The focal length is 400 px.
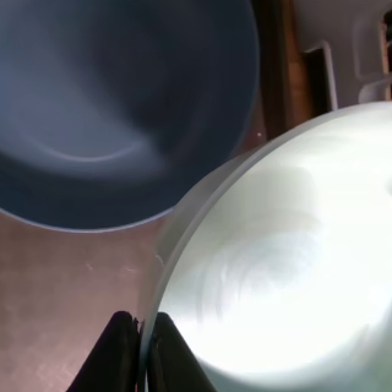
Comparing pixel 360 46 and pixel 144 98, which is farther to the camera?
pixel 144 98

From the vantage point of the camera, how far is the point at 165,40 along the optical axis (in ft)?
0.89

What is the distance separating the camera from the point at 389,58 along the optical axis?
0.786 ft

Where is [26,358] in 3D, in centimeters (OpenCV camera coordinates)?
(-11.6, 11.1, 25.8)

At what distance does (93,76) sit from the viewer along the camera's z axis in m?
0.26

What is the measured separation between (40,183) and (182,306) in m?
0.16

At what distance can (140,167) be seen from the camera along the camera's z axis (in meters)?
0.27

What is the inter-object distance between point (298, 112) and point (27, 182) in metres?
0.20

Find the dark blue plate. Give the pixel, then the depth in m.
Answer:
[73,93], 0.258 m

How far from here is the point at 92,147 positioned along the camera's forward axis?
262 millimetres

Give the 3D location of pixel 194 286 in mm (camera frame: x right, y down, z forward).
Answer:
(-1, 28, 126)

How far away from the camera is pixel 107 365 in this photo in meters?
0.07

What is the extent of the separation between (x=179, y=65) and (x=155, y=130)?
4.8cm

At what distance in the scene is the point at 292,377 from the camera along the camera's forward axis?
5.52 inches

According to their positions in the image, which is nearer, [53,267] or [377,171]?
[377,171]

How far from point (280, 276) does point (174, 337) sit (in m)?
0.06

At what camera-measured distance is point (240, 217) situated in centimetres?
12.7

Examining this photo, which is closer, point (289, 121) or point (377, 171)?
point (377, 171)
